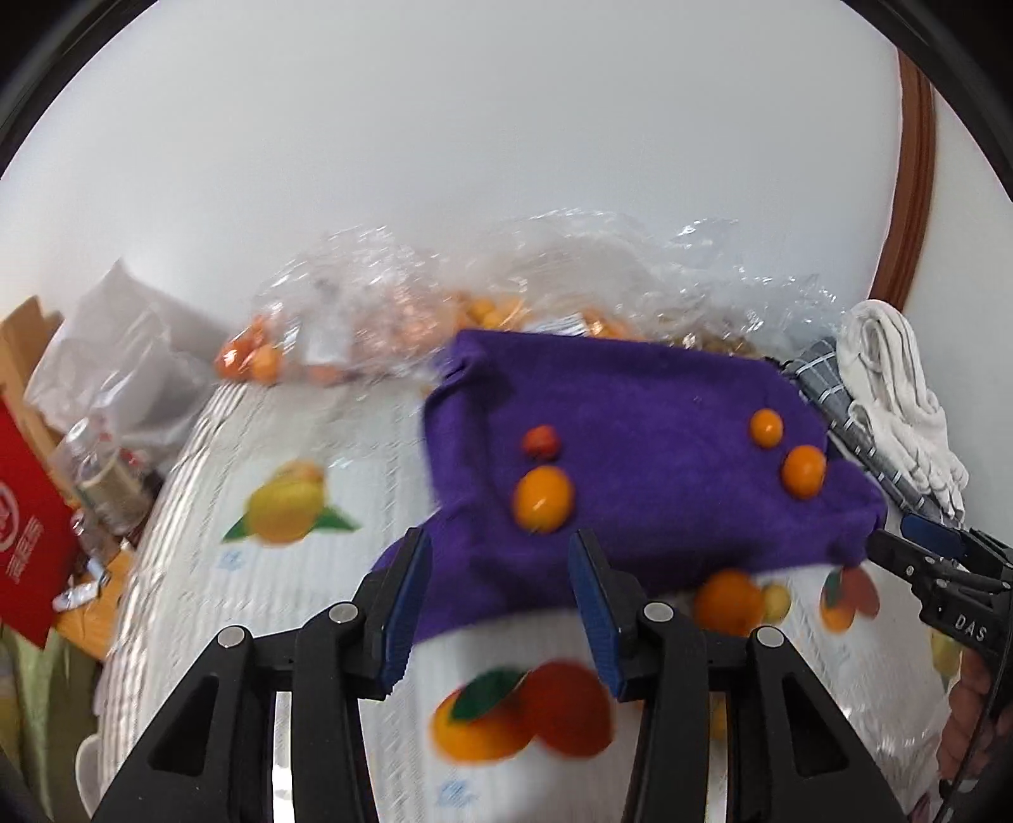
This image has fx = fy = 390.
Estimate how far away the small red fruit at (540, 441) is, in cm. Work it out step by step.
Physical size ≈ 2.5 cm
Opposite edges: (521, 439), (561, 445)
Size in the image = sqrt((561 - 521)^2 + (445 - 439)^2) = 40 px
Depth = focal length * physical size / size in the image = 390 * 2.5 / 40 = 24.4 cm
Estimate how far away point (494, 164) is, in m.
0.319
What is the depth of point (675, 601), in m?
0.187
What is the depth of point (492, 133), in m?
0.297
